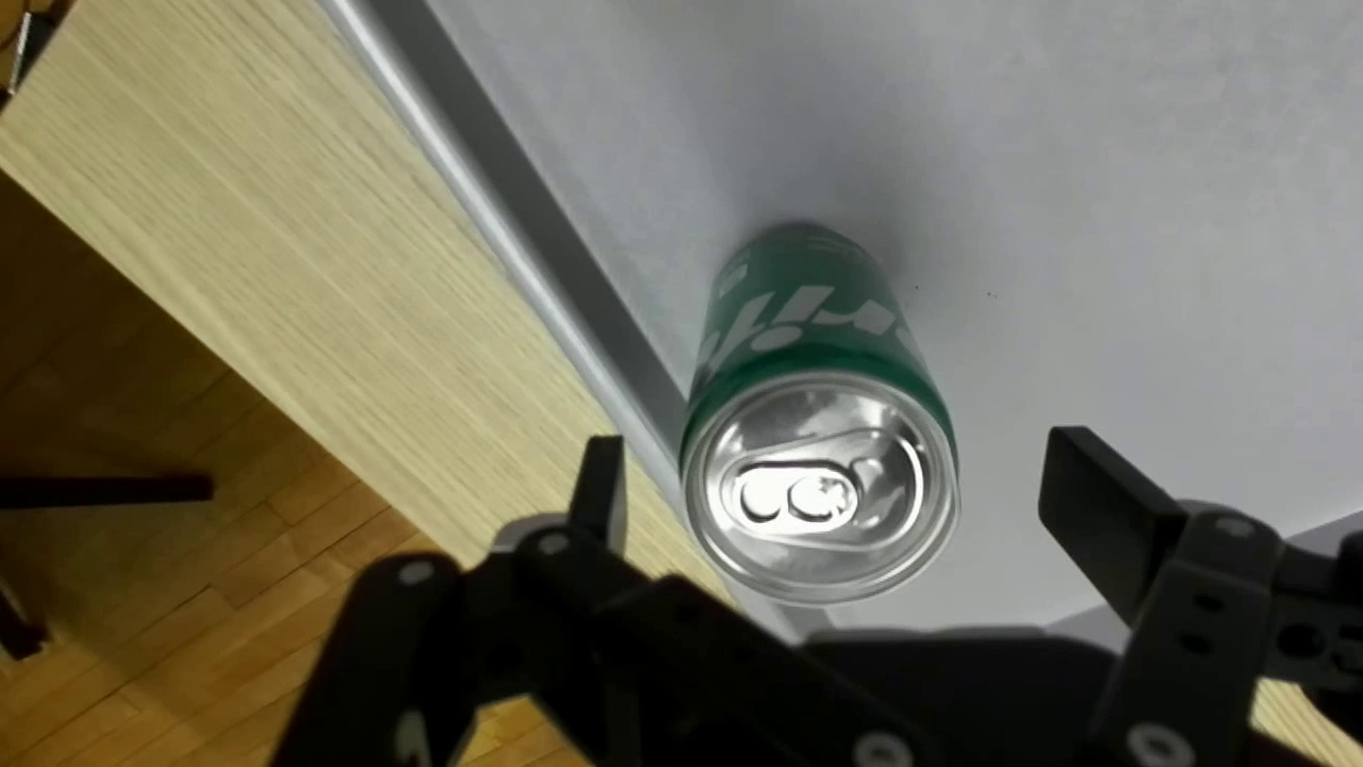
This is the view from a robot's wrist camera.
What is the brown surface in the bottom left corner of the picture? A wooden floor
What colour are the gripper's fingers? The gripper's fingers are black.
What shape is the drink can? The drink can is a cylinder with a round top.
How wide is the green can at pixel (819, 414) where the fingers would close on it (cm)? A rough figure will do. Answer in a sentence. The green can at pixel (819, 414) measures 5 centimeters across.
